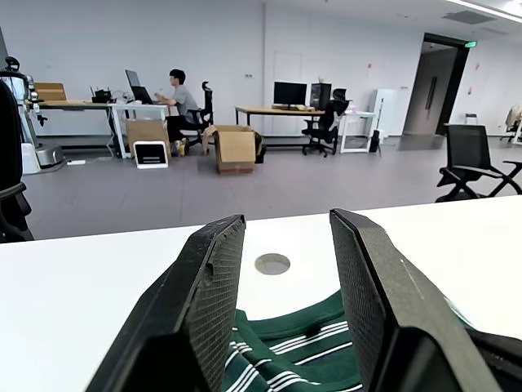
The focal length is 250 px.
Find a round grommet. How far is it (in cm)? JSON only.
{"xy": [271, 263], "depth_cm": 38.2}
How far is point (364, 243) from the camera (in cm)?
6.6
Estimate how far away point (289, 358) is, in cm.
24.0
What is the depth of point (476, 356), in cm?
4.6
